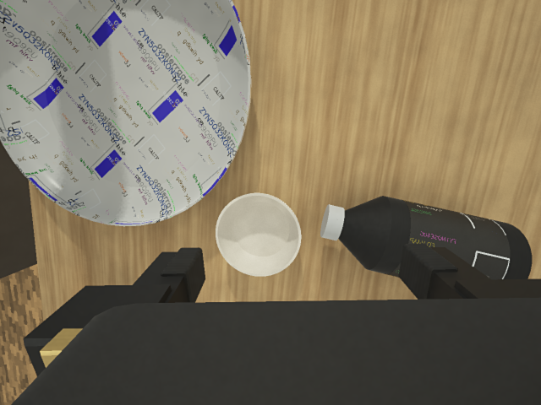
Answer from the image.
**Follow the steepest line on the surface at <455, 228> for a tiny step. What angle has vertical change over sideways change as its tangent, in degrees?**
44

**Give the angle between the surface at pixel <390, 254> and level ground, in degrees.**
11

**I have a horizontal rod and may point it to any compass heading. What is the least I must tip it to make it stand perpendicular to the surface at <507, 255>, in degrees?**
67

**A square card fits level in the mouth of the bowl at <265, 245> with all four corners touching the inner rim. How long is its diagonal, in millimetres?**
79

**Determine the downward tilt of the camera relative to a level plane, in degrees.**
77

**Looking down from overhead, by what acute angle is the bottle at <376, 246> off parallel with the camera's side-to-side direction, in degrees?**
12

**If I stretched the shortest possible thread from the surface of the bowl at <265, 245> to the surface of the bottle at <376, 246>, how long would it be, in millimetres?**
18

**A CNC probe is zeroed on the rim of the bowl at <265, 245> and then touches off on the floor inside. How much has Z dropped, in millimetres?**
21

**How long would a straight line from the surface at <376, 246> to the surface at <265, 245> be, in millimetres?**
112

